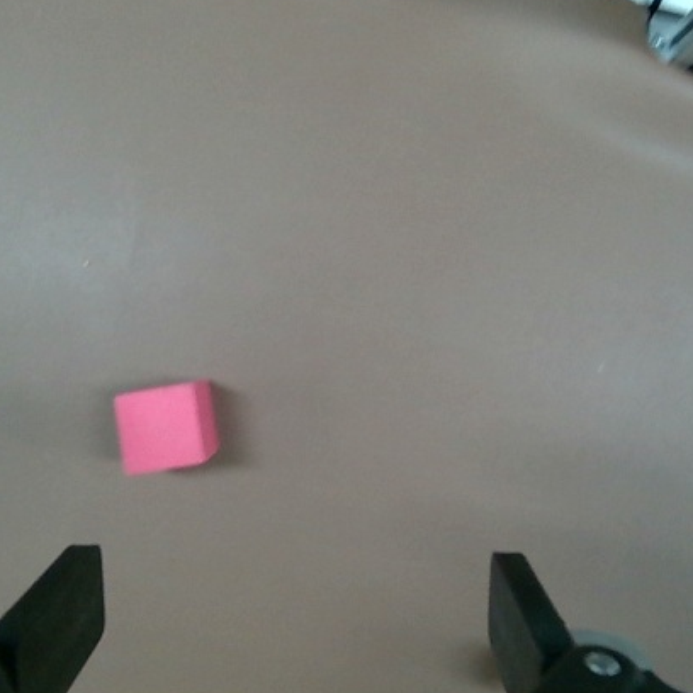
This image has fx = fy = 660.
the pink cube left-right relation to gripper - Left.
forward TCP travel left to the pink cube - 31.5 centimetres.
